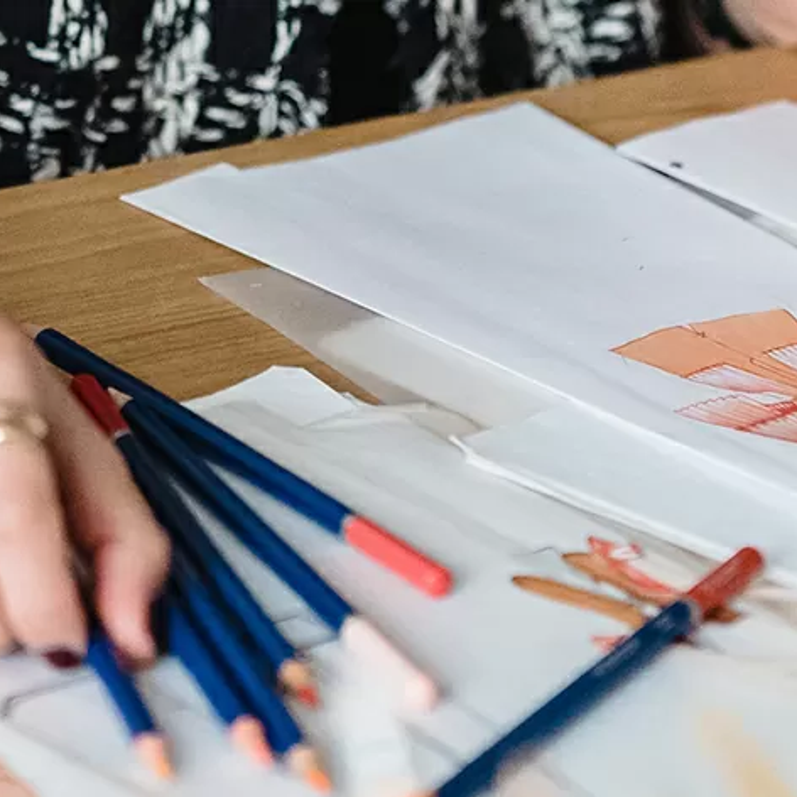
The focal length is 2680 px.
Question: Not the length, the width: how wide is the colored pencil seen at <260, 468>?
Answer: 8 millimeters.

Question: For the bundle of pencils seen at <213, 581>, is its width over 41 millimeters?
A) Yes B) No
Answer: A

Question: Estimate the camera's range to the colored pencil seen at <260, 468>.
A) 783 millimeters B) 1415 millimeters C) 2557 millimeters D) 433 millimeters
Answer: A

